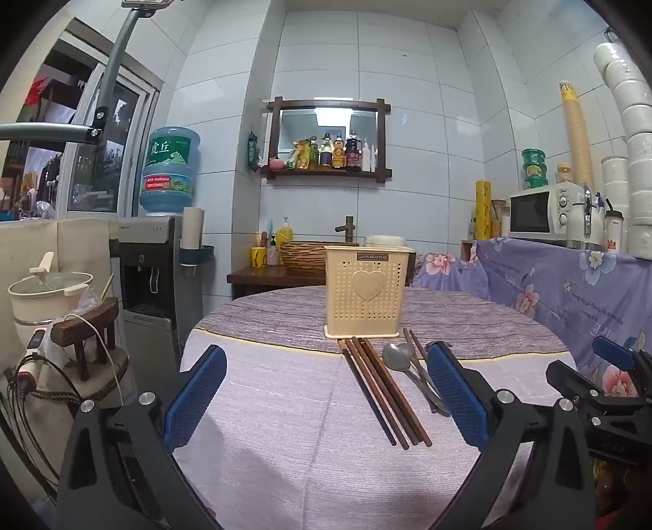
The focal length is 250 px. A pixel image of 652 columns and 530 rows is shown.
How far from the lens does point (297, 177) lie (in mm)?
1429

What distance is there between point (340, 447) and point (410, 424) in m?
0.073

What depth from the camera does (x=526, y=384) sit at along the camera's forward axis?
22.5 centimetres

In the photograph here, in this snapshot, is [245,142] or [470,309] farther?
[245,142]

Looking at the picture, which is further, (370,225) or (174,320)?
(370,225)

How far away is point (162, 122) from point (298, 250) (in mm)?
1089

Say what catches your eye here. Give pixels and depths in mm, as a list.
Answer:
- round table (265, 428): 194 mm

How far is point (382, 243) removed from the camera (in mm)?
987

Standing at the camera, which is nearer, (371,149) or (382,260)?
(382,260)

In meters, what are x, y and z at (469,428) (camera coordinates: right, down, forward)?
(0.048, 0.051, 0.061)

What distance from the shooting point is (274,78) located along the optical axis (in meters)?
1.323

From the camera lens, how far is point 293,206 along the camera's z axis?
145.4 centimetres

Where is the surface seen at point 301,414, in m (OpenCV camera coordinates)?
(-0.025, 0.140, 0.219)

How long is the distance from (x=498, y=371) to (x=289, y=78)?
6.165ft

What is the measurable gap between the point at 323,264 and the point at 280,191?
65.3 cm

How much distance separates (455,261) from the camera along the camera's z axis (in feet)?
3.279

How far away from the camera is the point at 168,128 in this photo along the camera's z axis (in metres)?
0.785

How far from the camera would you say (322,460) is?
0.159m
